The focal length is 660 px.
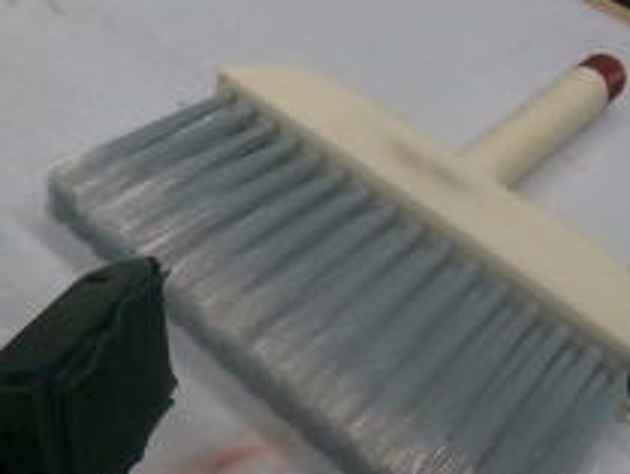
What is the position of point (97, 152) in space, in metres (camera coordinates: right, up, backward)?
(-0.060, 0.023, -0.188)

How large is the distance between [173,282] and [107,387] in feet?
0.28

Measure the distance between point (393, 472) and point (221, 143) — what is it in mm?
111

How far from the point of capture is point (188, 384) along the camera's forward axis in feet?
0.51

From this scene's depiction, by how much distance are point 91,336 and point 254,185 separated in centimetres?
11.5

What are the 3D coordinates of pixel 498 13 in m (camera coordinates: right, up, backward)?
(0.103, 0.125, -0.370)

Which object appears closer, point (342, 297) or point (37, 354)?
point (37, 354)

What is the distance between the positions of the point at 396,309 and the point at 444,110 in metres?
0.14

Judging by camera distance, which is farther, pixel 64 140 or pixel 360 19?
pixel 360 19

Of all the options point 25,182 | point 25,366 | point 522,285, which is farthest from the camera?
point 25,182

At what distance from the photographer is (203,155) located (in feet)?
0.63

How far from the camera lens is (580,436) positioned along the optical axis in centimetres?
15.1

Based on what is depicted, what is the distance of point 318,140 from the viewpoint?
200mm

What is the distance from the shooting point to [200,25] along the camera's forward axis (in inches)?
11.19

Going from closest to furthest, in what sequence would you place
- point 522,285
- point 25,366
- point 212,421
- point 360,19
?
point 25,366 < point 212,421 < point 522,285 < point 360,19

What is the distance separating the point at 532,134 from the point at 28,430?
21.5 centimetres

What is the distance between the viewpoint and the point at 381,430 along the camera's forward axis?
5.63 inches

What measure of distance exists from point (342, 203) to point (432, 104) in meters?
0.11

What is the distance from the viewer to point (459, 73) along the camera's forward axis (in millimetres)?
304

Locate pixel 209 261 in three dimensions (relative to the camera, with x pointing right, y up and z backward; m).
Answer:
(-0.026, -0.006, -0.167)

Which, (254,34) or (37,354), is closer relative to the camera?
(37,354)

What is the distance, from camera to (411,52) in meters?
0.31

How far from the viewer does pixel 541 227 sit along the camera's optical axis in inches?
7.39
